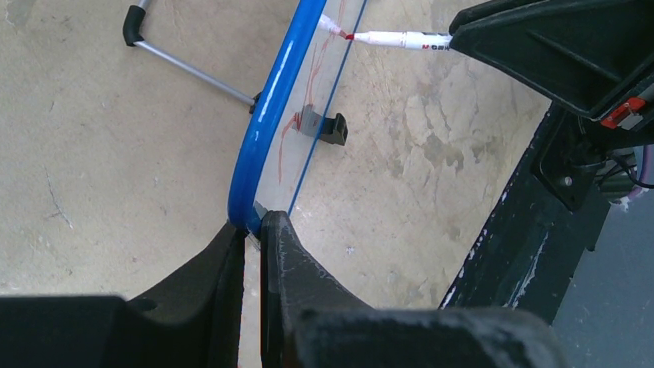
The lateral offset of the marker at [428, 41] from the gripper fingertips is 8.8 cm to the right.
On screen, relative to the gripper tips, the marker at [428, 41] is higher.
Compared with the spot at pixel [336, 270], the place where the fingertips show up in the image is higher.
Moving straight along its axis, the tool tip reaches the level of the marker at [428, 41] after 12.0 cm.
